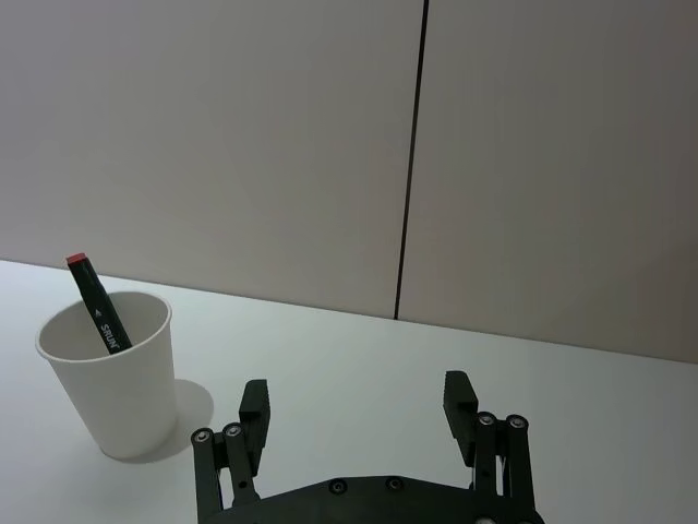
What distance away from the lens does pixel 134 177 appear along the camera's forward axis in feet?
1.657

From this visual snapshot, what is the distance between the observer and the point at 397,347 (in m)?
0.475

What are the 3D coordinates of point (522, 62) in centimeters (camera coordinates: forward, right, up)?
(36.0, 14.9, 16.9)

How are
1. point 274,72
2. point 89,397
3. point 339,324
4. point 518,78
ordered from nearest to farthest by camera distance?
point 89,397, point 518,78, point 274,72, point 339,324

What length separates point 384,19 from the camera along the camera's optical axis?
369 mm

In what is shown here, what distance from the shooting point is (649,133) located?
365 millimetres

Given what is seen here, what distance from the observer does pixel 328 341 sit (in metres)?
0.482

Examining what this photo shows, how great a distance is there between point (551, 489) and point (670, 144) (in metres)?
0.305

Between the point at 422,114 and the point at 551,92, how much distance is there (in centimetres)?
11.1

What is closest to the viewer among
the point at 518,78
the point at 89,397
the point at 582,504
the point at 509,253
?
the point at 89,397

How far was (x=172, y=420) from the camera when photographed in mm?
366

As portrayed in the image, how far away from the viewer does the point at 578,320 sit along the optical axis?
469 mm

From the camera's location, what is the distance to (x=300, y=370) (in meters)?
0.443

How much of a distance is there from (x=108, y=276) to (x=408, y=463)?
46.9cm

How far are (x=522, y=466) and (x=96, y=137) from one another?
0.534 meters

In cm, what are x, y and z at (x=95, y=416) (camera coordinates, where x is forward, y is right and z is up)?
(31.0, -18.3, -11.2)

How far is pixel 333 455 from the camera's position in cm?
35.8

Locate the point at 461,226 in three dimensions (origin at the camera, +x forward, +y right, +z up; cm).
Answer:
(44.6, 12.0, 3.7)

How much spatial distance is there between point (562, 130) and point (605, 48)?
6.8cm

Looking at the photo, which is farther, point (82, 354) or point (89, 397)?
point (82, 354)

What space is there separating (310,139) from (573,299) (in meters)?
0.325

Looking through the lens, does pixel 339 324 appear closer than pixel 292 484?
No

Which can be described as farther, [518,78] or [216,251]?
[216,251]
